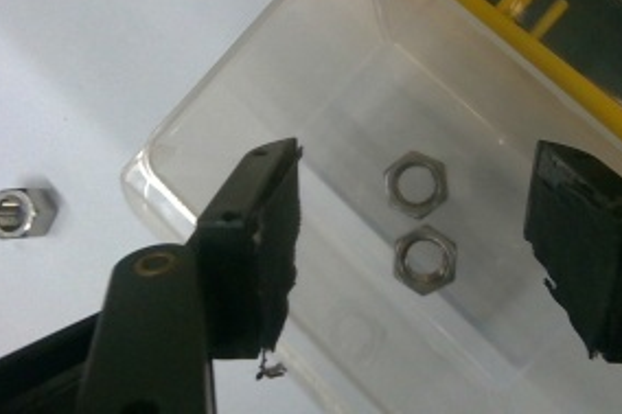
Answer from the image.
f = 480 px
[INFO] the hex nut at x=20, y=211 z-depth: 198 mm.
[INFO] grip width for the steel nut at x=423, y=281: 20 mm.
